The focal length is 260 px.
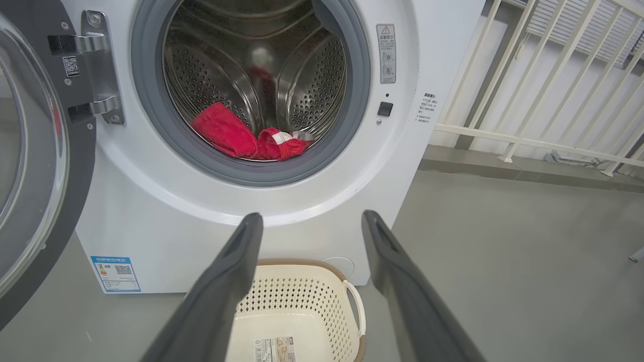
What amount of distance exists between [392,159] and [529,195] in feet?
4.913

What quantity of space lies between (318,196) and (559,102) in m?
1.689

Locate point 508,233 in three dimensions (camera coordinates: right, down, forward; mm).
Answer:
(812, 227, 1084)

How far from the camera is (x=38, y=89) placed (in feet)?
0.776

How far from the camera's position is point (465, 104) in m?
1.381

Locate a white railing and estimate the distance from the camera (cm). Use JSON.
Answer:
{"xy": [550, 96], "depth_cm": 137.4}

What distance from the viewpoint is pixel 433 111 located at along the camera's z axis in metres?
0.396

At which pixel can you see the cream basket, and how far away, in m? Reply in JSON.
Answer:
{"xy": [294, 316], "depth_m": 0.542}

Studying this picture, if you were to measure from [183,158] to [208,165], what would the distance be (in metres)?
0.038

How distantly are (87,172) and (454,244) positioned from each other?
103.4 centimetres

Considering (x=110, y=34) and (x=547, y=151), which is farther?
(x=547, y=151)

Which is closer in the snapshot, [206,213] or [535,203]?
[206,213]

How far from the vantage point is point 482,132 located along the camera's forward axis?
1377mm

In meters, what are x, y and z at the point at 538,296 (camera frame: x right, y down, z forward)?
(0.712, 0.379, 0.799)

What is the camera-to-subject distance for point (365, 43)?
1.155ft

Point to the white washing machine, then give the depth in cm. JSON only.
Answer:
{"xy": [142, 221], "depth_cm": 41.3}

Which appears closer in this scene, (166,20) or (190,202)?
(166,20)

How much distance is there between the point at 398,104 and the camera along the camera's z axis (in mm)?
405

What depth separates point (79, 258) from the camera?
528 mm

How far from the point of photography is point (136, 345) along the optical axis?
0.423m
